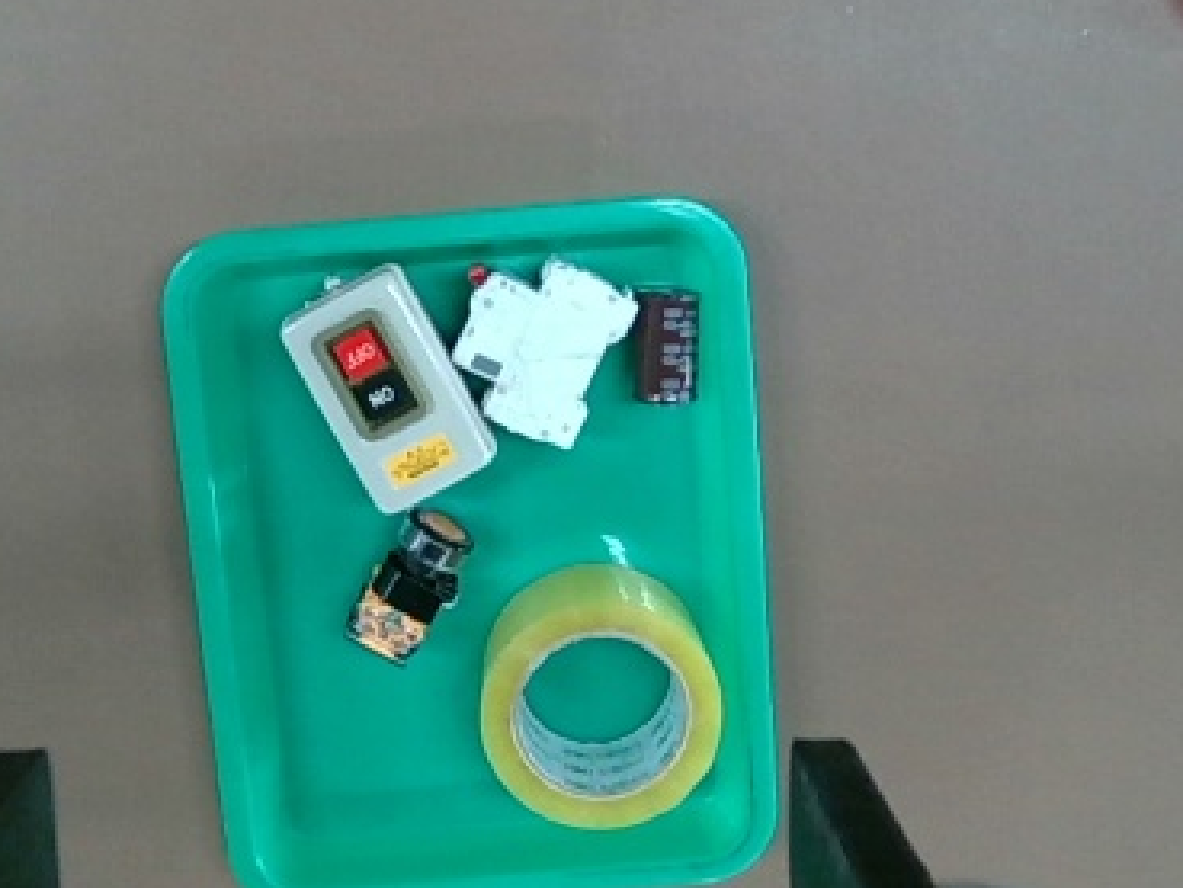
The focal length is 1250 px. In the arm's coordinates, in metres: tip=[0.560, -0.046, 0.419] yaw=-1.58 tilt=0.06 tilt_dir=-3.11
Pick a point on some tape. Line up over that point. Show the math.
Tape: at (594, 783)
Spot straight below the gripper: (482, 308)
Gap right in the image ≈ 0.047 m
Gap up in the image ≈ -0.225 m
Image right, in the arm's axes = (cos(yaw), sin(yaw)) = (cos(-1.58), sin(-1.58)) = (-0.009, -1.000)
Image up, in the arm's axes = (-sin(yaw), cos(yaw)) = (1.000, -0.009)
Move = gap right * image right + gap up * image up = 0.047 * (-0.009, -1.000) + (-0.225) * (1.000, -0.009) = (-0.225, -0.045) m
New position = tip + move = (0.560, -0.046) + (-0.225, -0.045) = (0.335, -0.091) m
Distance to move = sqrt((-0.225)^2 + (-0.045)^2) = 0.229 m
Already lined up (within 0.02 m)? 0.229 >= 0.02, so no
